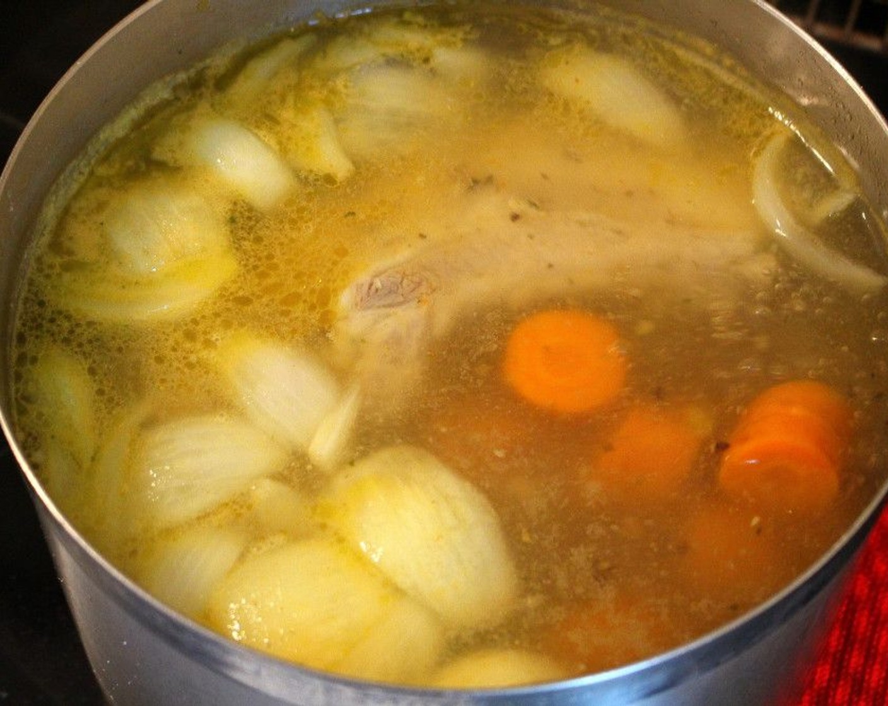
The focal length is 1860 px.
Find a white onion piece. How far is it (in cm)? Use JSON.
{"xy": [325, 612], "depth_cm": 44.3}
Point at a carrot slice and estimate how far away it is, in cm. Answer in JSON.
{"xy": [788, 447], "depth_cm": 46.8}
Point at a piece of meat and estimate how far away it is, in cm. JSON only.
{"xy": [521, 278], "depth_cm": 51.2}
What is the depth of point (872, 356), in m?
0.498
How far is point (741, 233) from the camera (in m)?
0.524
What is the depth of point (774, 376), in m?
0.494
